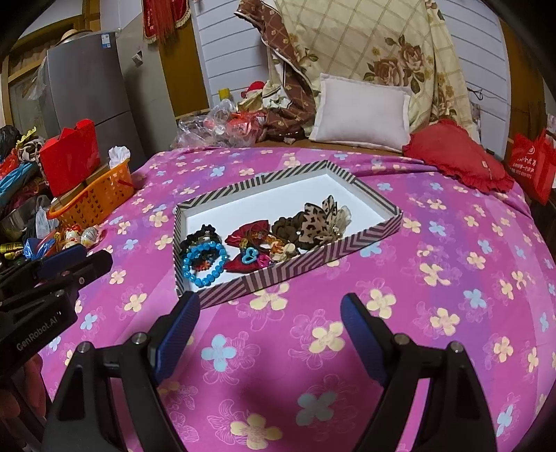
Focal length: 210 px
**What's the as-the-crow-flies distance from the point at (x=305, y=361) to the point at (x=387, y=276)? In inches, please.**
5.8 inches

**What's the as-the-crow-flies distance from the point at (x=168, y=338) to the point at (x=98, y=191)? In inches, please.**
24.1 inches

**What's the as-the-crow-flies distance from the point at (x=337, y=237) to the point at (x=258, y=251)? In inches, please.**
4.3 inches

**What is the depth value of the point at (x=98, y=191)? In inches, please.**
17.9 inches

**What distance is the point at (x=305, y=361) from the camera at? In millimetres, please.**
181 millimetres

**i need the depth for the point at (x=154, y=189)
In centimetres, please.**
56.4 centimetres

